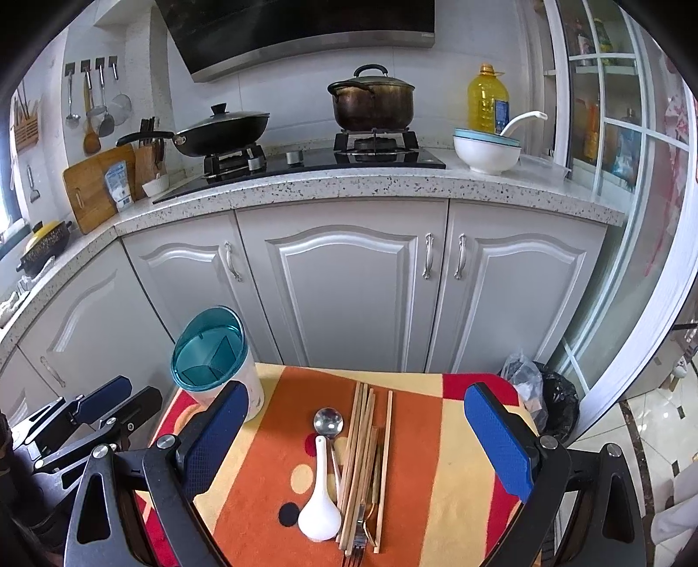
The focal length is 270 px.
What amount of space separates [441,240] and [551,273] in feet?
1.017

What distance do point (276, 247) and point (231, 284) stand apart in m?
0.179

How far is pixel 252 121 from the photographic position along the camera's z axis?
583 millimetres

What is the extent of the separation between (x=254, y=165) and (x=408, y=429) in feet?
2.042

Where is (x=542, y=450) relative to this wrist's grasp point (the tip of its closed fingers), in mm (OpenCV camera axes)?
(60, 9, -68)

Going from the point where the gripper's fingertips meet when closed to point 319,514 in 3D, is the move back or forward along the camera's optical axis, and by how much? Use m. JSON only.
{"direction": "forward", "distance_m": 0.117}

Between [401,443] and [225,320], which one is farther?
[225,320]

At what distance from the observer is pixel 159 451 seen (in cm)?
6.0

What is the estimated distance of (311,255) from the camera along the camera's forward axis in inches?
22.41

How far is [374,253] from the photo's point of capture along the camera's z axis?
0.550 metres

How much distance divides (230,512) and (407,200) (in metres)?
0.580

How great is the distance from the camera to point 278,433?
0.348 metres

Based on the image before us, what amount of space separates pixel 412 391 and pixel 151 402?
345mm

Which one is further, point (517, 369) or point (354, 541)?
point (517, 369)

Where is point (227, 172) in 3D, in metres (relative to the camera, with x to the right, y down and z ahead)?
(-0.360, -0.401, 0.649)

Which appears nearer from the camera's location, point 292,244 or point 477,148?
point 477,148

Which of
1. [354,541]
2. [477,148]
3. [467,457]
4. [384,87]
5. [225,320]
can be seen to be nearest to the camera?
[354,541]

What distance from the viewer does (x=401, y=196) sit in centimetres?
46.2

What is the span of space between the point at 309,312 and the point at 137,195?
89.9 cm

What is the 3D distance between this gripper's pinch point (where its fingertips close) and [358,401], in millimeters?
271

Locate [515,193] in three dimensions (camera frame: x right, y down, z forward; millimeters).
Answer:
(305, -217, 399)

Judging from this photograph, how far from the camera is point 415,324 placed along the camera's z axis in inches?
26.39

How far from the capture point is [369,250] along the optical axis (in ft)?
1.798

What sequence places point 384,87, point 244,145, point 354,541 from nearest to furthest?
point 354,541, point 384,87, point 244,145

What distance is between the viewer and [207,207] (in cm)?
48.3

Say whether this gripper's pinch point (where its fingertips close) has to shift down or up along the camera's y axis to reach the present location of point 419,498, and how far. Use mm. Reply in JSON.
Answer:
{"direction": "down", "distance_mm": 195}

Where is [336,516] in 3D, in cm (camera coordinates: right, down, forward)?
(-1.8, 24.2, 24.7)
